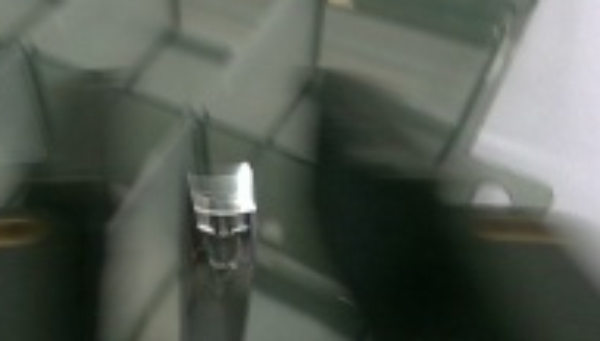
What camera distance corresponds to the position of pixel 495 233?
0.08 m

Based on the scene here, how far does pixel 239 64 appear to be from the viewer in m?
0.15

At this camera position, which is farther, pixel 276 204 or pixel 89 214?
pixel 276 204

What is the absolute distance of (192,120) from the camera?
139 millimetres

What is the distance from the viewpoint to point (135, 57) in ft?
0.65

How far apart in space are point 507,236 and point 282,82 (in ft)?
0.37

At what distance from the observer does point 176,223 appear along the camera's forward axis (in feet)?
0.48

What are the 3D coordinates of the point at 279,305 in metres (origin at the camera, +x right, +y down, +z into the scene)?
(-0.005, 0.031, 0.158)

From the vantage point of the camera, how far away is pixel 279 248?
16.3 cm

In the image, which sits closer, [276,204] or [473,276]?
[473,276]

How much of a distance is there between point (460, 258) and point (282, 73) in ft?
0.37

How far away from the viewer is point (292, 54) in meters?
0.18

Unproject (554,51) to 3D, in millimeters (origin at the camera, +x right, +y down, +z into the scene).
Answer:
(75, -36, 222)

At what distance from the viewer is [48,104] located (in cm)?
16.4

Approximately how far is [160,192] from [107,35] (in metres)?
0.07

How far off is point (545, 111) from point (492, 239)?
0.14 m

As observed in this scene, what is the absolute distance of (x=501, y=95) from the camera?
0.21 m

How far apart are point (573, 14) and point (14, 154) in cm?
17.8

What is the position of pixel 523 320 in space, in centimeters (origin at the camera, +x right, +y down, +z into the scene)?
(1.9, 1.3, 6.6)
